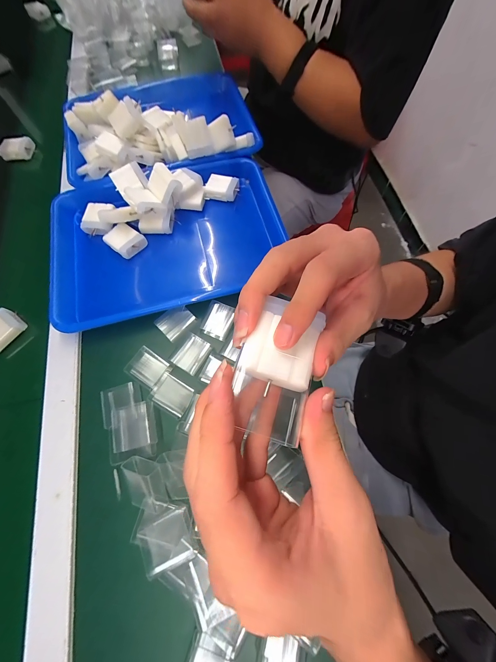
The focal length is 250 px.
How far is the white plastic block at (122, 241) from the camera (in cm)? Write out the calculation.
Opposite edges: (112, 227), (139, 252)
True span ≈ 5.5 cm
Span in the image = √((139 − 112)² + (252 − 227)²) = 37 px
Depth = focal length × true span / span in the image = 250 × 5.5 / 37 = 37.2 cm
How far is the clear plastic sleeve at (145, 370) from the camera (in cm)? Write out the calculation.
Opposite edges: (132, 357), (161, 378)
True span ≈ 4.4 cm
Span in the image = √((161 − 132)² + (378 − 357)²) = 36 px
Depth = focal length × true span / span in the image = 250 × 4.4 / 36 = 30.6 cm
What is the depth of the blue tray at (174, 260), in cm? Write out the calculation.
Opposite edges: (49, 268), (278, 212)
True span ≈ 36.1 cm
Span in the image = √((278 − 49)² + (268 − 212)²) = 236 px
Depth = focal length × true span / span in the image = 250 × 36.1 / 236 = 38.2 cm
